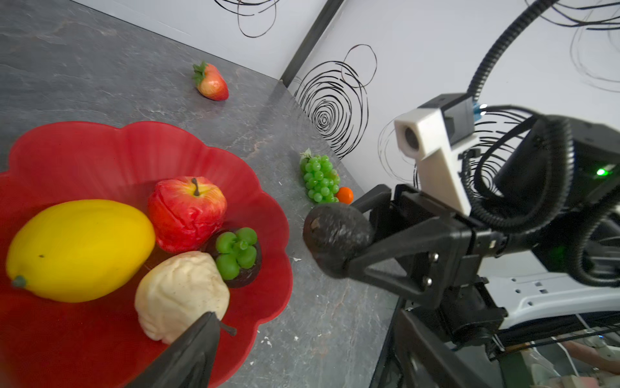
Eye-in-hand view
1. If both were the same real size, which would look bigger in the photo: the red apple or the red plastic strawberry at (211, 85)?
the red apple
2. From the camera's perspective, if the gripper moves sideways to knock the red apple aside, is the gripper side farthest from the red apple its left or right?
right
3. Suppose the image is cut down the middle and the two halves trade places. Would the part of the fruit bowl at (65, 344) then sit in the right-hand half?
yes
4. Treating the picture as a map oriented with south at the top, which is further south: the red apple or the red plastic strawberry at (211, 85)?
the red plastic strawberry
5. To get the red apple out of the picture by the longest sideways route, do I slide it right or left?
right
6. To touch the red apple, would the camera have to travel farther than the red plastic strawberry at (211, 85) is from it?
no
